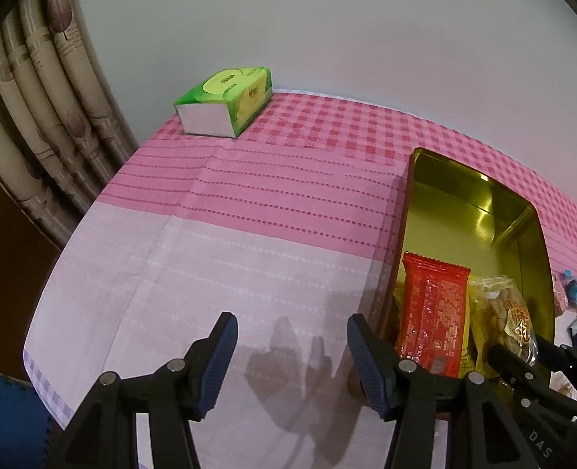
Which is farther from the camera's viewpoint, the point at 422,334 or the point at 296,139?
the point at 296,139

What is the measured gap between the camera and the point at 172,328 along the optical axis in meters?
0.18

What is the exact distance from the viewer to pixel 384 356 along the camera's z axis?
77mm

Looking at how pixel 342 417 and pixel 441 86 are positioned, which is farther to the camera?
pixel 441 86

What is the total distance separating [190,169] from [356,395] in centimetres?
29.3

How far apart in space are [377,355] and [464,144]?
0.39 m

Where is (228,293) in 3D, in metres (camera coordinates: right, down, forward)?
(-0.049, 0.047, 0.192)

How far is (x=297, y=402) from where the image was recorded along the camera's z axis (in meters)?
0.14

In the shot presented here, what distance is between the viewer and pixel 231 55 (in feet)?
1.18

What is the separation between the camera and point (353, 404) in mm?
140

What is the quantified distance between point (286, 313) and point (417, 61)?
395mm

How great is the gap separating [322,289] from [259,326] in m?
0.06

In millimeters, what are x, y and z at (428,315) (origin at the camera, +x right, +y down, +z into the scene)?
(96, 54, 142)

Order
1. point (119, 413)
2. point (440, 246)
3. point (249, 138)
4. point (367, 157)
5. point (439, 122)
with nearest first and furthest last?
point (119, 413) < point (440, 246) < point (367, 157) < point (249, 138) < point (439, 122)

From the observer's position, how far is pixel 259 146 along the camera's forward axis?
29.4 centimetres

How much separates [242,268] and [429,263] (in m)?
0.15

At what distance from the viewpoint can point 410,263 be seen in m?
0.17

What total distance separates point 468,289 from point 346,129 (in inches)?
9.95

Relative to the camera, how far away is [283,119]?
327mm

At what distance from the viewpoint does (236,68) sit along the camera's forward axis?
324 millimetres

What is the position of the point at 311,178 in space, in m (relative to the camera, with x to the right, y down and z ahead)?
(0.025, -0.060, 0.258)

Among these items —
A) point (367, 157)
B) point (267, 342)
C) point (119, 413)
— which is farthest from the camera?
point (367, 157)
